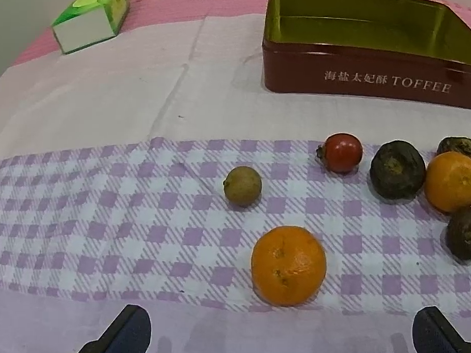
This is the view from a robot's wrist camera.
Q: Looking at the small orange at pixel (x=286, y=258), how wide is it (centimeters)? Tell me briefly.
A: The small orange at pixel (x=286, y=258) has a width of 3.9 cm.
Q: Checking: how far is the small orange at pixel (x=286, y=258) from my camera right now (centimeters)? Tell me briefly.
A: The small orange at pixel (x=286, y=258) lies at roughly 15.6 cm from the camera.
